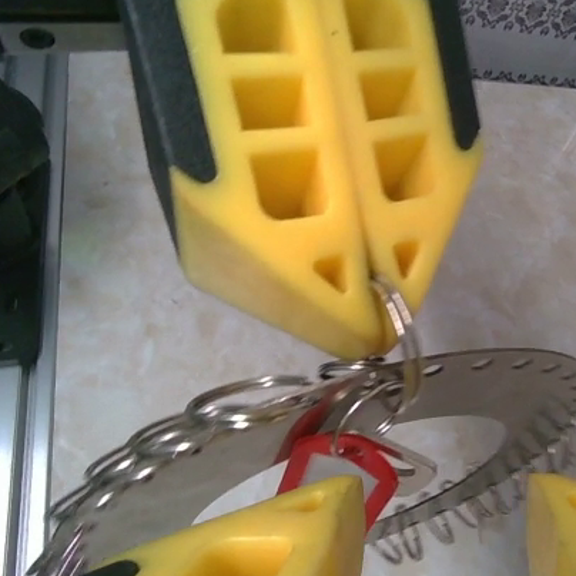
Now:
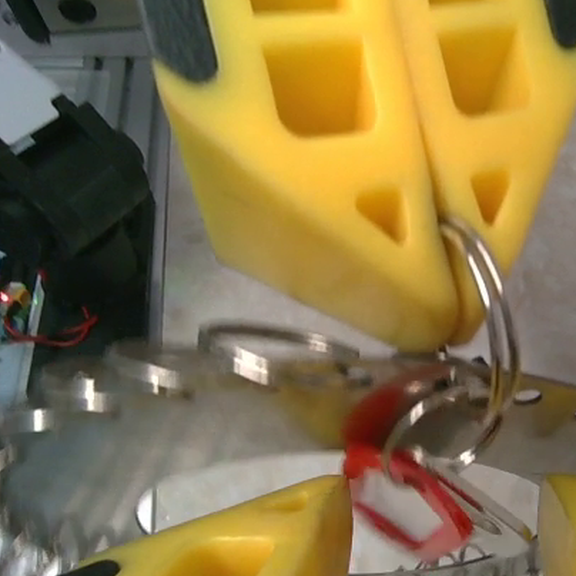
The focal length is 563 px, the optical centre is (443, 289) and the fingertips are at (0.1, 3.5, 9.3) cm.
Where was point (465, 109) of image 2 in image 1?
[390, 196]
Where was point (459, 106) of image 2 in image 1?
[386, 194]
